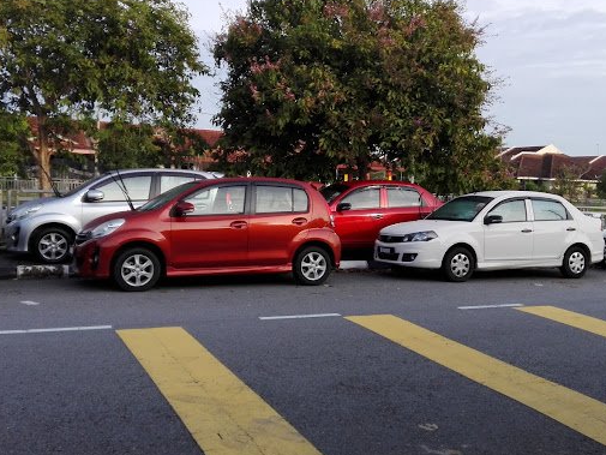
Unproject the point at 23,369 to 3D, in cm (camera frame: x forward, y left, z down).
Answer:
(613, 228, 115)

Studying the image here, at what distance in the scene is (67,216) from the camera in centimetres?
1275

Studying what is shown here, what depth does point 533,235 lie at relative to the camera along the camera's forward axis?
42.4 ft

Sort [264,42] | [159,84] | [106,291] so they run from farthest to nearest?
[159,84] → [264,42] → [106,291]

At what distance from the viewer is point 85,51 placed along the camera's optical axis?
63.7ft

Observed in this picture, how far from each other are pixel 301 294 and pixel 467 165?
7134mm

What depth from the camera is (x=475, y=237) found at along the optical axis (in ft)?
40.7

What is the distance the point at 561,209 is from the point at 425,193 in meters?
2.67

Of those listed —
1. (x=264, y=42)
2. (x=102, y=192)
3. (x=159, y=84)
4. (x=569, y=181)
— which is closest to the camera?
(x=102, y=192)

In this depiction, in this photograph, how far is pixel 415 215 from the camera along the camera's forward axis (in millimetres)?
14523

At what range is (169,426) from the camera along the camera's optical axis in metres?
4.89

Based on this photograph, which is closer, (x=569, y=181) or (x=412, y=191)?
(x=412, y=191)

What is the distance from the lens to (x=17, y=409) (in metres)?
5.10

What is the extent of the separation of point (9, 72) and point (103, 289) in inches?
434

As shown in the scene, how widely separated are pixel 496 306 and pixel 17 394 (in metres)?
6.46

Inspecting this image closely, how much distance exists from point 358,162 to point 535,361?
33.5 ft

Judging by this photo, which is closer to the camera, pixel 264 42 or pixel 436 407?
pixel 436 407

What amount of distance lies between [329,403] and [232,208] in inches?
229

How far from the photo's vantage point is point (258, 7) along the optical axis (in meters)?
16.2

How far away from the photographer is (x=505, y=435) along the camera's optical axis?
487 centimetres

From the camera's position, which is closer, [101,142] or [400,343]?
[400,343]

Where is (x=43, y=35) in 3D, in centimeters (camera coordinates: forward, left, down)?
(1862, 649, -481)

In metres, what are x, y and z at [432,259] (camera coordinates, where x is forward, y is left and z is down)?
(12.13, -2.12, 0.53)
